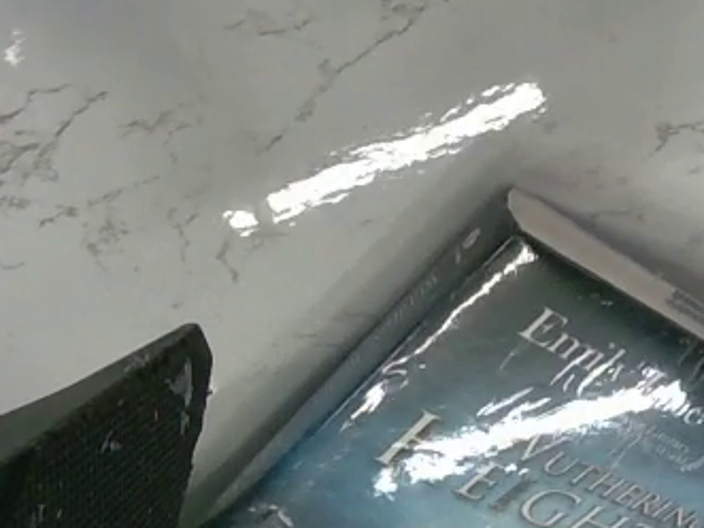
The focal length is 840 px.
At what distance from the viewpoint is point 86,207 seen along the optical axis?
0.19 metres

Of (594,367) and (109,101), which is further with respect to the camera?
(594,367)

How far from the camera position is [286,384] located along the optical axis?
251 mm

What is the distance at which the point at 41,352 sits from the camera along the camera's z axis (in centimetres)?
22.6

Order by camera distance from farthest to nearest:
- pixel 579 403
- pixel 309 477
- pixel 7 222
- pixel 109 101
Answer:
pixel 309 477, pixel 579 403, pixel 7 222, pixel 109 101

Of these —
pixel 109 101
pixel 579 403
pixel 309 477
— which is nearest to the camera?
pixel 109 101

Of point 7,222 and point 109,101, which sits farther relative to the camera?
point 7,222

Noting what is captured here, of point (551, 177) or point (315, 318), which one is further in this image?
point (315, 318)

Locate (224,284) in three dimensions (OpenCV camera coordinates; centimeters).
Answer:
(-3.1, 0.5, 21.6)

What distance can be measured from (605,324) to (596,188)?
0.03m

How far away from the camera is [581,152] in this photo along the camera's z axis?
0.20 m

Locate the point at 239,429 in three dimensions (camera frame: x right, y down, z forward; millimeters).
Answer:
(-34, 51, 266)

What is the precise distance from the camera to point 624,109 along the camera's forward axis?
0.19 meters

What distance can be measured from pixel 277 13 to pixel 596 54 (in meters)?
0.07

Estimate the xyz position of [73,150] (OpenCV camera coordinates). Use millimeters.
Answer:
(-57, -24, 180)

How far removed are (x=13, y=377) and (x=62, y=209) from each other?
0.211 ft

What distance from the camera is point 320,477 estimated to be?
9.45 inches

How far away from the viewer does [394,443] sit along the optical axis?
23.1 centimetres

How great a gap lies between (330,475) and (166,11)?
5.38 inches

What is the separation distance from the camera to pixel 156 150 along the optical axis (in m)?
0.18

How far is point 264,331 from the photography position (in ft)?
0.76

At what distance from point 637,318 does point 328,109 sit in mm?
92

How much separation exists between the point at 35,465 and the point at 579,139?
0.460 feet
